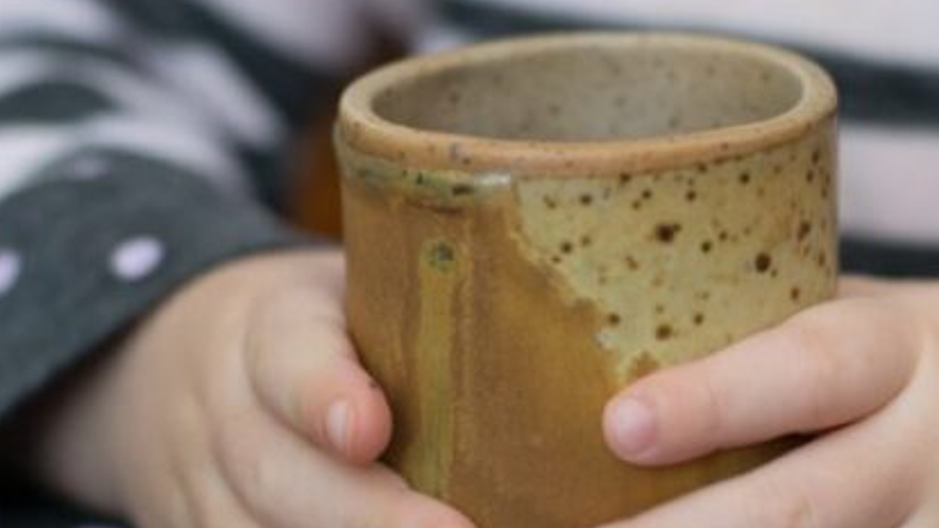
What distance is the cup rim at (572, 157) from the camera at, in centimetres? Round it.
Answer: 58
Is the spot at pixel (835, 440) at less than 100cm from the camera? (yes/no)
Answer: yes
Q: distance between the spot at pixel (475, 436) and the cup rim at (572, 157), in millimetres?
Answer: 51
